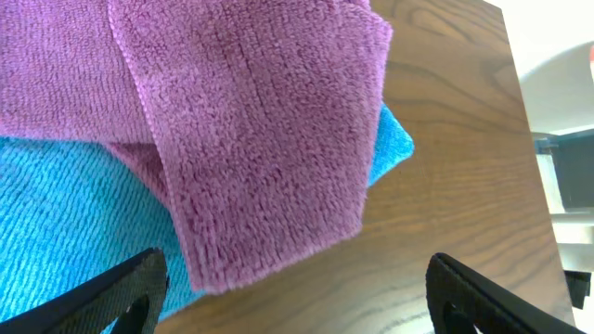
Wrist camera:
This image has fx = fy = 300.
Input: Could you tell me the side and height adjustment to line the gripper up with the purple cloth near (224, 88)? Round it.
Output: left: 3 cm / up: 5 cm
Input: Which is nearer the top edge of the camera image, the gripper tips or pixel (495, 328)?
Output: the gripper tips
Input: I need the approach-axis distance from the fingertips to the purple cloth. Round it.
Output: 5 cm
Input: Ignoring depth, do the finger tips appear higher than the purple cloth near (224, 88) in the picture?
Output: no
